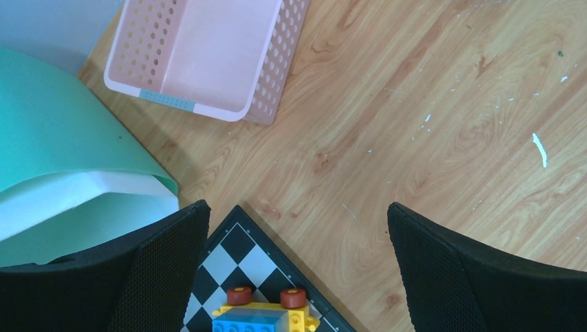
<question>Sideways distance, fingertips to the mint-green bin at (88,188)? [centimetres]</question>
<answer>Close to 18.6 cm to the left.</answer>
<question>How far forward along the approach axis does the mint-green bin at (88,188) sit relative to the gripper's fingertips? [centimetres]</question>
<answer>About 7.0 cm along the axis.</answer>
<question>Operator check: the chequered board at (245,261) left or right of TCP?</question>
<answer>Left, judging by the image.</answer>
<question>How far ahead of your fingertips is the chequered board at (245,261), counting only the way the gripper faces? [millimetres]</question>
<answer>Around 59 mm forward.</answer>
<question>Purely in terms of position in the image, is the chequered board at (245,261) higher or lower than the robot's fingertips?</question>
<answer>In the image, the chequered board at (245,261) appears lower than the robot's fingertips.</answer>
